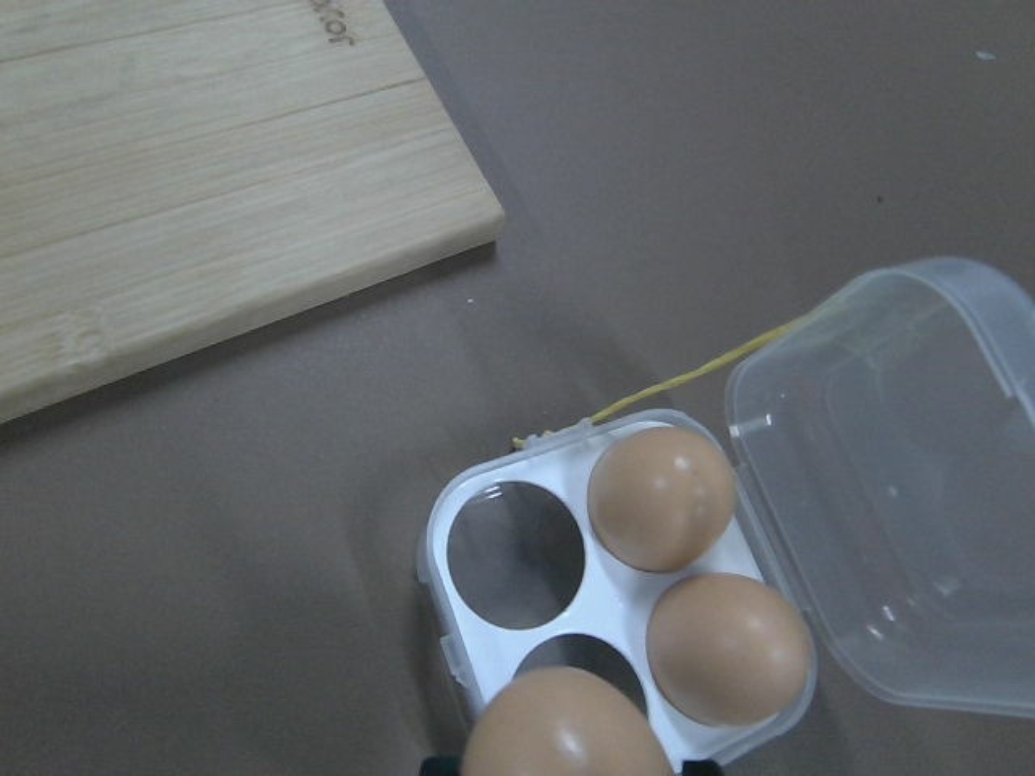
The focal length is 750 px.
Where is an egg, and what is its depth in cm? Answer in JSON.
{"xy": [663, 493], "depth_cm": 21.0}
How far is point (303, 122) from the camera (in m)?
0.264
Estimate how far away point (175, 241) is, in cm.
23.7
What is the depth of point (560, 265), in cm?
29.4
